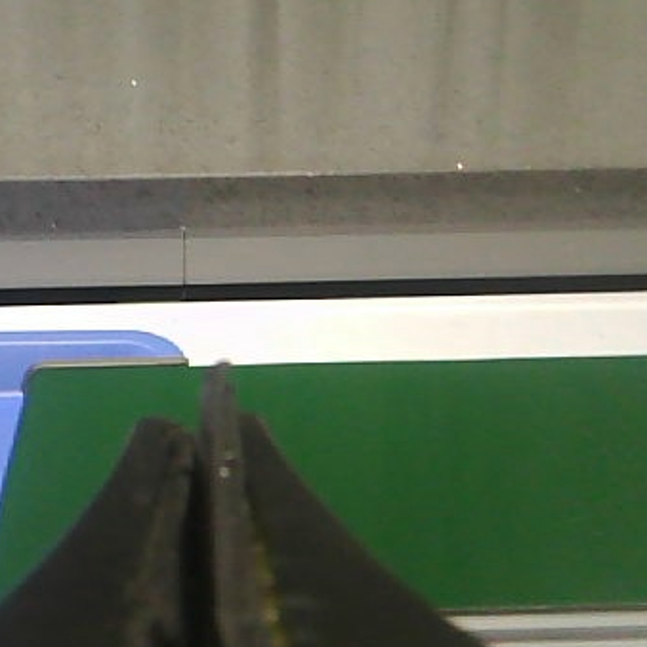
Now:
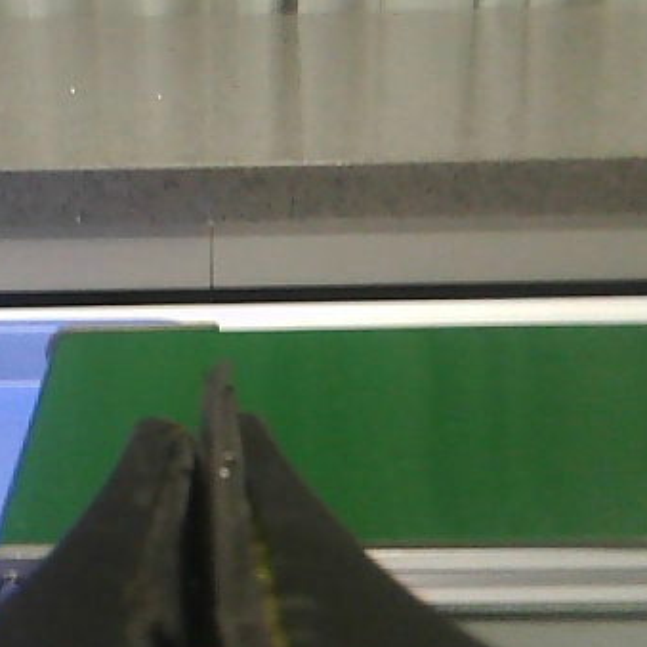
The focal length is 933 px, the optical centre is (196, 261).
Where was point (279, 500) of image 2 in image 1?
on the gripper
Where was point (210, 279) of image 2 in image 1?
[183, 277]
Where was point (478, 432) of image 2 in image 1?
[429, 489]
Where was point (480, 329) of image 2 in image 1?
[438, 366]
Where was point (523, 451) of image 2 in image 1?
[470, 512]
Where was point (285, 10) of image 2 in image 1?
out of view
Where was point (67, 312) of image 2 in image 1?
[44, 314]
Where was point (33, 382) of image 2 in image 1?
[11, 398]
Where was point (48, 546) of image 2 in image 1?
hidden
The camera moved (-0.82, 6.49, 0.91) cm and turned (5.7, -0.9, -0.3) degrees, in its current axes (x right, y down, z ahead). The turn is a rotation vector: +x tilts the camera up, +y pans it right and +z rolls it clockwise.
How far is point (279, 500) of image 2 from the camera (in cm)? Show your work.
In image 1: it moves with the camera, so can't triangulate
Depth ≈ 9.2 cm
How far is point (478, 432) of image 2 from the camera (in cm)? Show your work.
In image 1: (429, 489)
Lens distortion: small
With the camera's turn undone = (429, 489) rotated by (-5.7, 0.9, 0.3) degrees = (450, 593)
Disparity in y = 593 - 432 = 161 px
Pixels from centre = 593 - 261 = 332 px
Depth = (focal length * move down - pixels from centre * move ahead) / disparity = (933 * 6.49 - 332 * 0.91) / 161 = (6055.17 - 302.12) / 161 = 5753.05 / 161 = 35.7 cm
